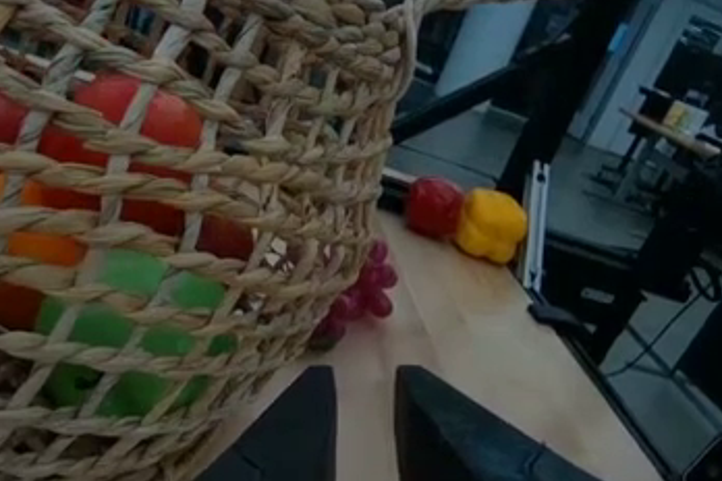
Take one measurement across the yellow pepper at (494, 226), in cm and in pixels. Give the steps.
Real span: about 7.1 cm
Edge pixels: (461, 218), (526, 234)
Span in pixels = sqrt((526 - 461)^2 + (234 - 218)^2) = 67 px
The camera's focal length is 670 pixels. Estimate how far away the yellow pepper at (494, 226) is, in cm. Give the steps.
Depth = focal length * real span / span in pixels = 670 * 7.1 / 67 = 71.0 cm
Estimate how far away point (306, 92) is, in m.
0.243
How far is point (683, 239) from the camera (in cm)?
82.7
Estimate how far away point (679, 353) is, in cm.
231.2
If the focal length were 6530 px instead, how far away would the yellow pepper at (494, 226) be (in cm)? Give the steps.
Depth = focal length * real span / span in pixels = 6530 * 7.1 / 67 = 692.0 cm
